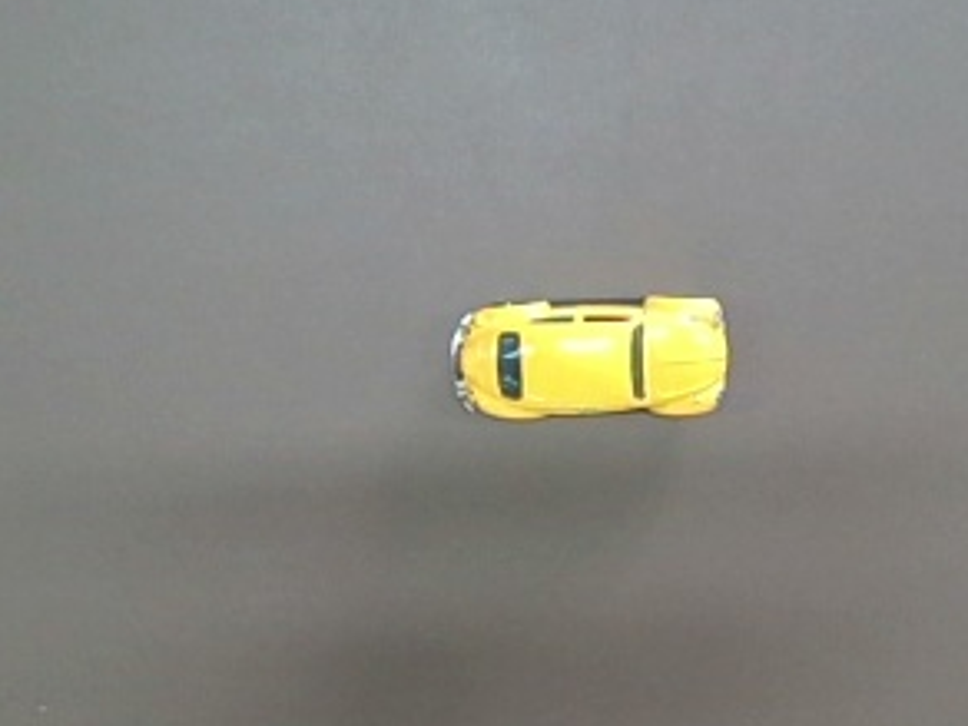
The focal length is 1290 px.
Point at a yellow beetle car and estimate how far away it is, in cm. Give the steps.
Location: (528, 359)
Endpoints: (452, 361), (727, 355)
Size in the image = √((727 - 452)² + (361 - 355)²) = 275 px
Physical size ≈ 10.8 cm
Depth = focal length · physical size / size in the image = 1290 · 10.8 / 275 = 50.7 cm
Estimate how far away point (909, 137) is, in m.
0.52
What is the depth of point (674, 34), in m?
0.51
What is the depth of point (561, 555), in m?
0.54
